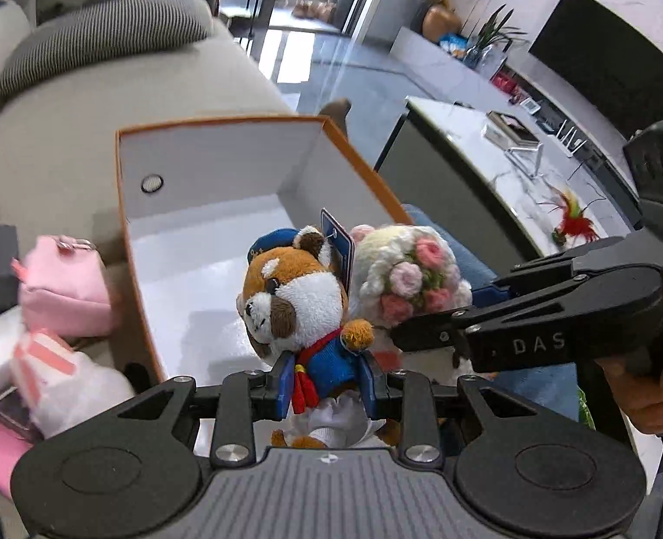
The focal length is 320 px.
Determine whether the surface at column 195, row 285 or the red panda plush at column 301, row 304 is closer to the camera. Answer in JSON. -> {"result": "red panda plush at column 301, row 304"}
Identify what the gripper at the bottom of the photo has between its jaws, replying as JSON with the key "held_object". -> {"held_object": "brown and white plush toy"}
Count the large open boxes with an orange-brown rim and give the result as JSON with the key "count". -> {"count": 1}
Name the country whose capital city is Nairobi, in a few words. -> Kenya
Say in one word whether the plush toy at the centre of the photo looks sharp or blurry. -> Sharp
